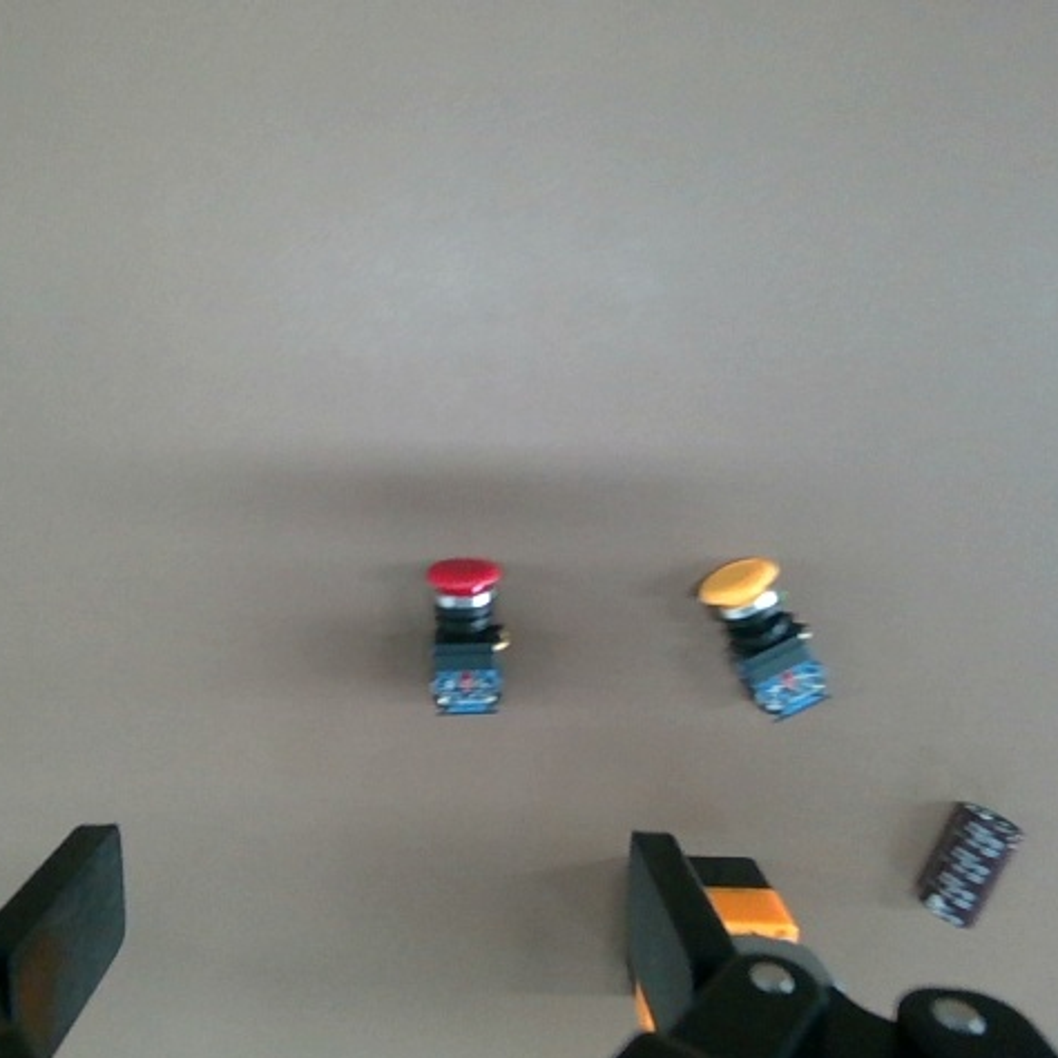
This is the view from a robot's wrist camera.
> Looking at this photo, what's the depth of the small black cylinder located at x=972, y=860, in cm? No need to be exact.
46
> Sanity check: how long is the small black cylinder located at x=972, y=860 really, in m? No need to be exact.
0.06
